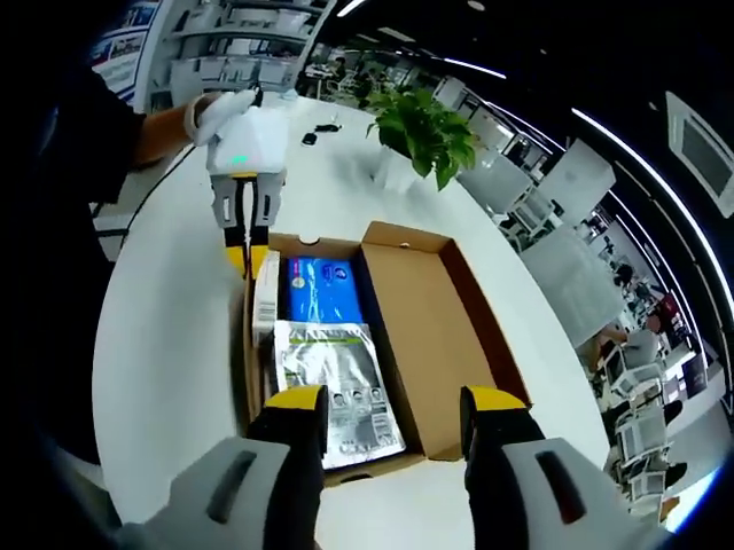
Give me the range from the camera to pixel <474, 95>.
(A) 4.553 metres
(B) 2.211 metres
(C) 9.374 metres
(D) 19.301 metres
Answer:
A
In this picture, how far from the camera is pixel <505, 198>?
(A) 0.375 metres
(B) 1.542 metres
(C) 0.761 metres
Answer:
B
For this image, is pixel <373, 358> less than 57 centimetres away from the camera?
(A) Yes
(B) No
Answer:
A
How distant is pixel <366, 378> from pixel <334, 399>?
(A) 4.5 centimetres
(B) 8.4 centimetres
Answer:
A
